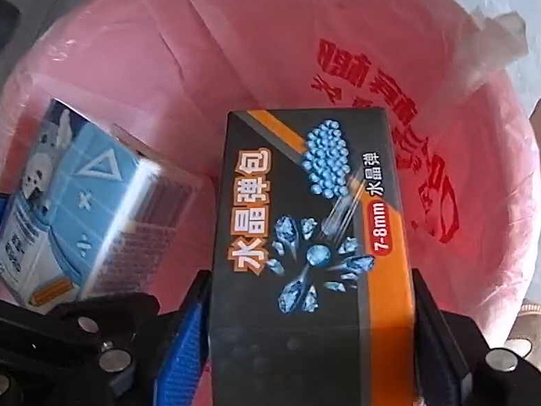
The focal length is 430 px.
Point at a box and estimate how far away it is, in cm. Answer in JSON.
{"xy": [311, 305], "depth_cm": 9.8}
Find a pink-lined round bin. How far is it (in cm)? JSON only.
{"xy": [237, 21], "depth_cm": 23.8}
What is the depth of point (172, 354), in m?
0.080
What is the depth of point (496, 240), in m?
0.154
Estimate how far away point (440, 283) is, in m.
0.198
